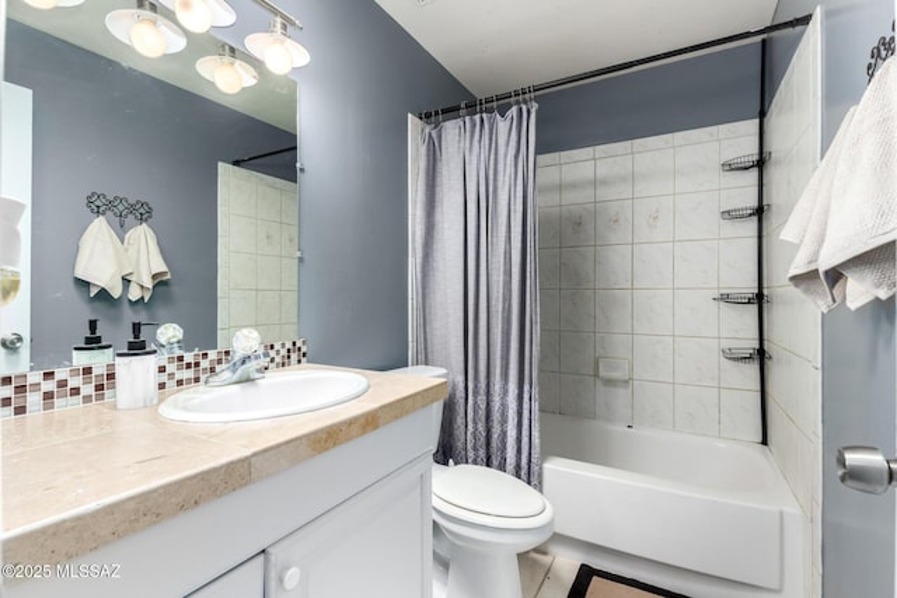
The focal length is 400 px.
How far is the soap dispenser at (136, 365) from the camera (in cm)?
84.8
